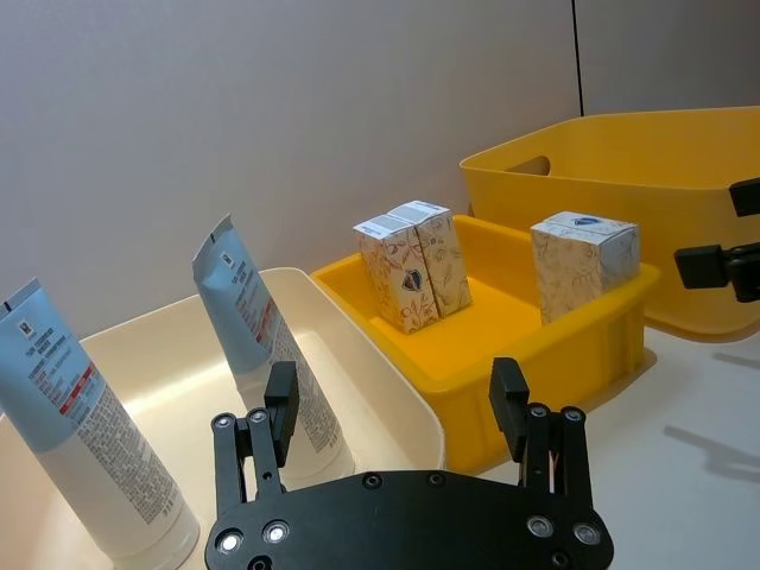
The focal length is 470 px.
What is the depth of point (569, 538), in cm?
10.8
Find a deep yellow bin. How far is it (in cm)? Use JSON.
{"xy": [571, 356], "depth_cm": 28.1}
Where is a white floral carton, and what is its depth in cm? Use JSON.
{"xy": [584, 254], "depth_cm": 29.0}
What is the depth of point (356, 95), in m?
0.464
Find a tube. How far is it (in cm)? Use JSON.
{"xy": [59, 403], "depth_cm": 22.3}
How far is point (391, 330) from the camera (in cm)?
44.6
